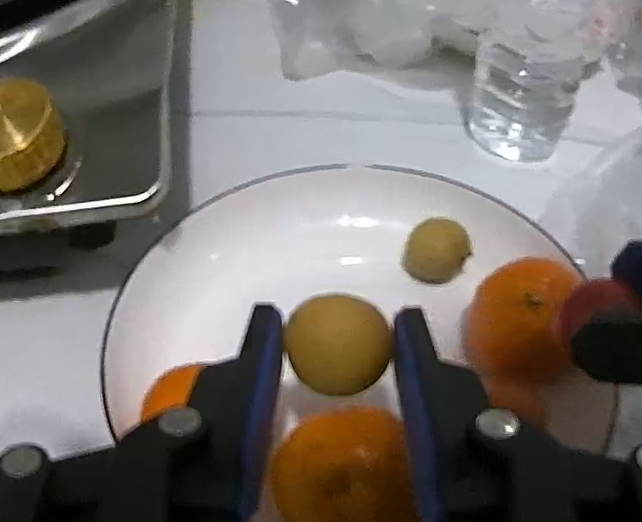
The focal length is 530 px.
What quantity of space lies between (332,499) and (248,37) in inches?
15.53

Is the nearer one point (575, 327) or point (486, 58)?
point (575, 327)

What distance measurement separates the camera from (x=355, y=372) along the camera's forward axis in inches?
4.49

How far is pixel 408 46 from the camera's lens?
35.8 centimetres

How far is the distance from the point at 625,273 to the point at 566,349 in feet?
0.10

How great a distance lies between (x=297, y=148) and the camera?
303mm

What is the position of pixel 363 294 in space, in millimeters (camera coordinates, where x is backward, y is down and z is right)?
(-218, 14, 18)

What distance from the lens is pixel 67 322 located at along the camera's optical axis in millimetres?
213

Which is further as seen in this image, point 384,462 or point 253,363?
point 384,462

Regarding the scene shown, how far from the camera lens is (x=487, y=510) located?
70 millimetres

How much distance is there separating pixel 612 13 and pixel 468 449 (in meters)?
0.41

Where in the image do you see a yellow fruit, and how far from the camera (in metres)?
[338, 344], 0.114 metres

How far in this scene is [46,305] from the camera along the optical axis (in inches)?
8.58

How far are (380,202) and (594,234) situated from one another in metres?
0.10

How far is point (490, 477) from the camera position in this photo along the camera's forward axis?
0.07 meters

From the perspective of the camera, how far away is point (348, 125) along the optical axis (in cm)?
32.0

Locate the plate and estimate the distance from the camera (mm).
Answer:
(338,196), 232 mm

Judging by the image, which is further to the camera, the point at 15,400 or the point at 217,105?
the point at 217,105

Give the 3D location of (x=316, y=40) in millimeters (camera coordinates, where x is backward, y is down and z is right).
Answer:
(-355, -157, -4)
